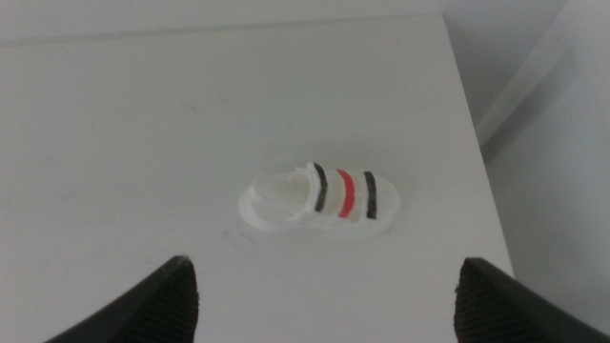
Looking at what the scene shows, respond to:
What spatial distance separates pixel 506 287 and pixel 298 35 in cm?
39.2

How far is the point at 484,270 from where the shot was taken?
10.6cm

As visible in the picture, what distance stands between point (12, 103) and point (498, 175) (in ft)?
2.013

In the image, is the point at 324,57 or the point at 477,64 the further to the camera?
the point at 477,64

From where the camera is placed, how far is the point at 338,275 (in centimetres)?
35.4

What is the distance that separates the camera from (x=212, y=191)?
379 millimetres

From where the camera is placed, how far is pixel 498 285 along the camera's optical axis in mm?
98

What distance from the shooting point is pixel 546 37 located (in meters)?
0.506

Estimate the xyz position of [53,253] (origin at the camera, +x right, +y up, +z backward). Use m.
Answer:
(-0.205, -0.068, -0.353)

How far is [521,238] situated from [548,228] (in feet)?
0.213

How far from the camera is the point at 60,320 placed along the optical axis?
1.095ft

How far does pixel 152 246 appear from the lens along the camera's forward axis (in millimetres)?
359

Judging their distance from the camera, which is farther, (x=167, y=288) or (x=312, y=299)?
(x=312, y=299)

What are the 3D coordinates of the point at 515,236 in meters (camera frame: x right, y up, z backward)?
(0.296, -0.093, -0.611)

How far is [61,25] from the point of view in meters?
0.427

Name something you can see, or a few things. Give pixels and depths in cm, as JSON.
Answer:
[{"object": "shoe", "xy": [319, 198], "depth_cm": 33.5}]

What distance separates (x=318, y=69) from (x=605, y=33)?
0.906 ft

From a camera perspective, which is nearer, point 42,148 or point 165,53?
point 42,148
